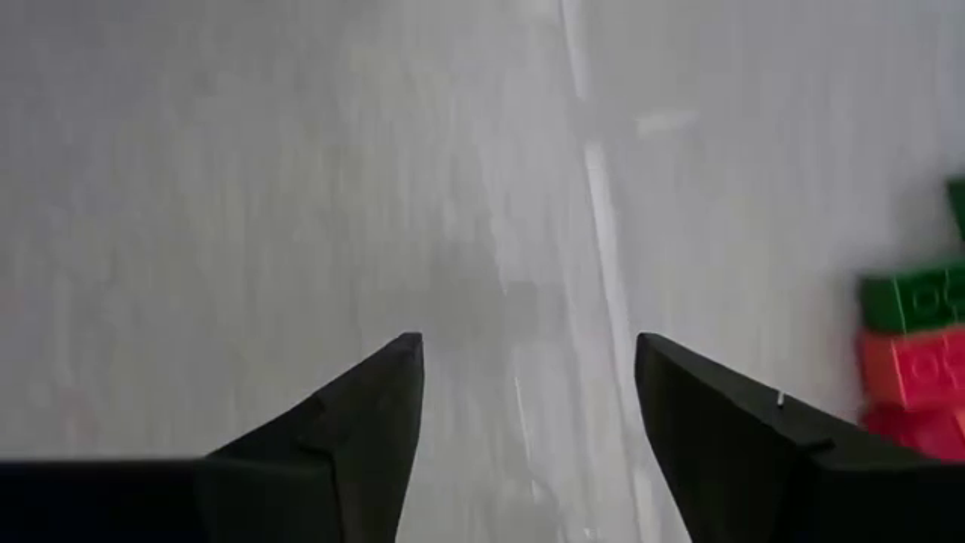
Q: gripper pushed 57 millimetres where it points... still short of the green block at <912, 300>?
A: Yes.
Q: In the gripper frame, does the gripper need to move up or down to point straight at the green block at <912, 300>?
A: Down.
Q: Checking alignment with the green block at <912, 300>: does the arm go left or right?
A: Right.
